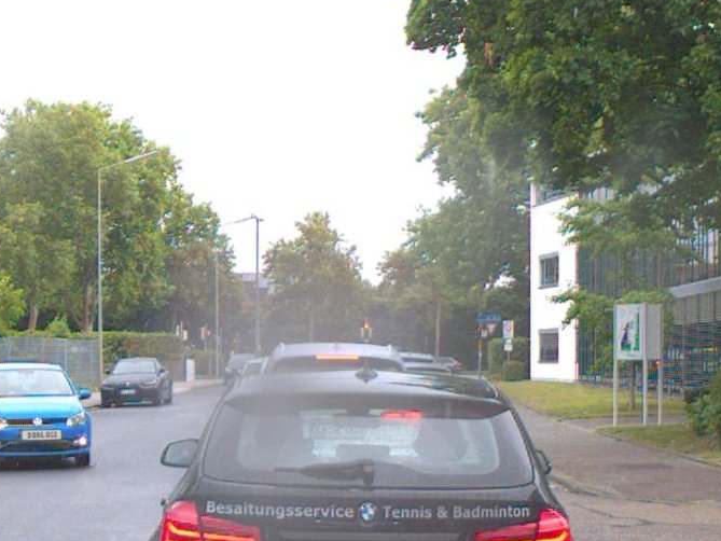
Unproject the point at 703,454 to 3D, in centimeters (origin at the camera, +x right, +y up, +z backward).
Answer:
(521, -268, -2669)

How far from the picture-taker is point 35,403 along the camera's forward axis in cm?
2477

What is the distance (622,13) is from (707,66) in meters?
5.31

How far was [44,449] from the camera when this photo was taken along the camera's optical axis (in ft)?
80.4

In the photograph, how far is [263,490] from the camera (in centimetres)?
620

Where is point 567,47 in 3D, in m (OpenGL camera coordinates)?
(3.41, 3.49, -29.19)

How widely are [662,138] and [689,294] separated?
71.4 feet

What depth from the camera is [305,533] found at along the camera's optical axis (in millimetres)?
6240

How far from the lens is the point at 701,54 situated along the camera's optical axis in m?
25.7

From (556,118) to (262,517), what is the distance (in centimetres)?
2212

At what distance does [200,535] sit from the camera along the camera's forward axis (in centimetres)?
632

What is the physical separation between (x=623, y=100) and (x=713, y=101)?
4461 mm

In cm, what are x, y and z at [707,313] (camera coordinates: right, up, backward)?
(900, -107, -4579)

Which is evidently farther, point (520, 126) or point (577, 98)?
point (520, 126)

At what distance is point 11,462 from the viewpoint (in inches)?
968

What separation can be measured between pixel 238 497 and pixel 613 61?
2029cm

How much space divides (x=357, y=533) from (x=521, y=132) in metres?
23.9

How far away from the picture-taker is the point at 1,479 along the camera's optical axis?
2259cm

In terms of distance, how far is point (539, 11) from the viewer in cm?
2602
